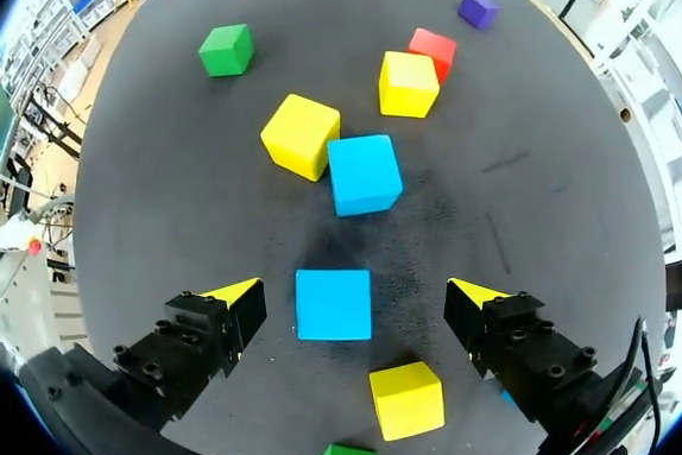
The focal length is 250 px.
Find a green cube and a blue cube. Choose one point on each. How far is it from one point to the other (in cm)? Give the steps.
Green cube: pixel (226, 51), depth ~ 13.4 cm
Blue cube: pixel (365, 176), depth ~ 10.9 cm
Difference across the image ~ 13.2 cm
Depth difference = 13.4 - 10.9 = 2.5 cm
Distance = sqrt(difference across the image**2 + depth difference**2) = sqrt(13.2**2 + 2.5**2) = 13.4 cm
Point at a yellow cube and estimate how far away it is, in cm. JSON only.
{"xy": [302, 126], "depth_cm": 11.4}
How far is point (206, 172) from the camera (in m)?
0.134
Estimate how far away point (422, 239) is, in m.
0.134
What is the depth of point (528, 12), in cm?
24.8
